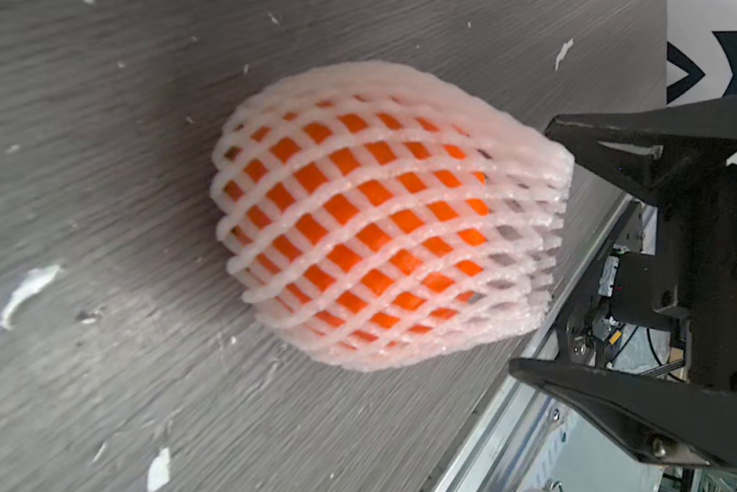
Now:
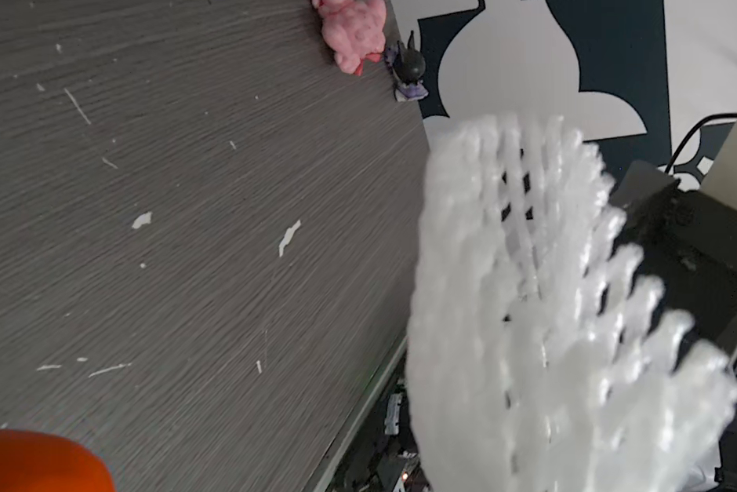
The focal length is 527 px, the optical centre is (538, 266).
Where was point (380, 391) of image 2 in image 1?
[597, 250]
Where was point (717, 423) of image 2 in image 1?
moved
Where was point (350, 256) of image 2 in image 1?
[597, 99]
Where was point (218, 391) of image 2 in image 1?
hidden
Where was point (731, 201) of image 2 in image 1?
moved
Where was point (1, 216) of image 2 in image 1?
out of view
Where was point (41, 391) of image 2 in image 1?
hidden
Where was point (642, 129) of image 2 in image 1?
out of view
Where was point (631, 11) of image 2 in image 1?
out of view
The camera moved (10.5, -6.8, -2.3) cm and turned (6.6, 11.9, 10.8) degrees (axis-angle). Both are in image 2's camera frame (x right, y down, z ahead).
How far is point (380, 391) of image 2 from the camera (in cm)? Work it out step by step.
In image 1: (597, 250)
Lens distortion: small, but non-square pixels can throw off triangulation
Depth by eye: about 50.5 cm
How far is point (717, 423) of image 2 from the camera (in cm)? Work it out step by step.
In image 1: it moved, so can't triangulate
Depth by eye: about 9.2 cm
